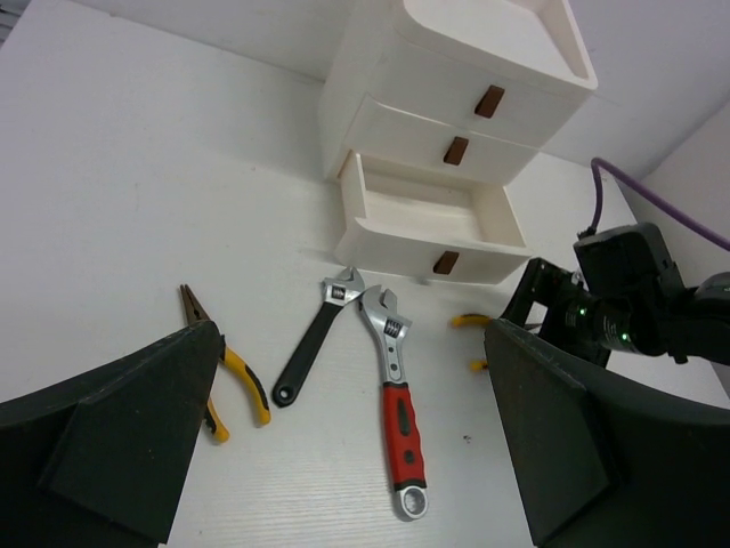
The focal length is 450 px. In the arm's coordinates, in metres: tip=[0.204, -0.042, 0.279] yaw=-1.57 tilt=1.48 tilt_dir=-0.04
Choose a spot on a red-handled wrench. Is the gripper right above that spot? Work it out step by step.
Red-handled wrench: pixel (389, 325)
Spot straight below the gripper: (231, 479)
Offset right in the image ≈ 0.146 m
Offset up in the image ≈ 0.170 m
Image right, in the arm's axes = (cos(yaw), sin(yaw)) = (cos(-1.57), sin(-1.57)) = (0.001, -1.000)
Image up, in the arm's axes = (-sin(yaw), cos(yaw)) = (1.000, 0.001)
Move = offset right × image right + offset up × image up = 0.146 × (0.001, -1.000) + 0.170 × (1.000, 0.001) = (0.170, -0.146) m
Target = tip + move = (0.204, -0.042) + (0.170, -0.146) = (0.374, -0.188) m
Distance to move = √(0.170² + (-0.146)²) = 0.224 m
Lined up (within 0.02 m)? 0.224 ≥ 0.02, so no
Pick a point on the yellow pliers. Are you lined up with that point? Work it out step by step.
Yellow pliers: pixel (232, 360)
Spot straight below the gripper: (231, 479)
Offset right in the image ≈ -0.018 m
Offset up in the image ≈ 0.101 m
Image right, in the arm's axes = (cos(yaw), sin(yaw)) = (cos(-1.57), sin(-1.57)) = (0.001, -1.000)
Image up, in the arm's axes = (-sin(yaw), cos(yaw)) = (1.000, 0.001)
Move = offset right × image right + offset up × image up = -0.018 × (0.001, -1.000) + 0.101 × (1.000, 0.001) = (0.101, 0.018) m
Target = tip + move = (0.204, -0.042) + (0.101, 0.018) = (0.305, -0.024) m
Distance to move = √(0.101² + 0.018²) = 0.103 m
Lined up (within 0.02 m)? 0.103 ≥ 0.02, so no
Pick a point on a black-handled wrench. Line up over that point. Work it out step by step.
Black-handled wrench: pixel (346, 288)
Spot straight below the gripper: (231, 479)
Offset right in the image ≈ 0.094 m
Offset up in the image ≈ 0.210 m
Image right, in the arm's axes = (cos(yaw), sin(yaw)) = (cos(-1.57), sin(-1.57)) = (0.001, -1.000)
Image up, in the arm's axes = (-sin(yaw), cos(yaw)) = (1.000, 0.001)
Move = offset right × image right + offset up × image up = 0.094 × (0.001, -1.000) + 0.210 × (1.000, 0.001) = (0.210, -0.094) m
Target = tip + move = (0.204, -0.042) + (0.210, -0.094) = (0.414, -0.136) m
Distance to move = √(0.210² + (-0.094)²) = 0.230 m
Lined up before moving (within 0.02 m)? 0.230 ≥ 0.02, so no
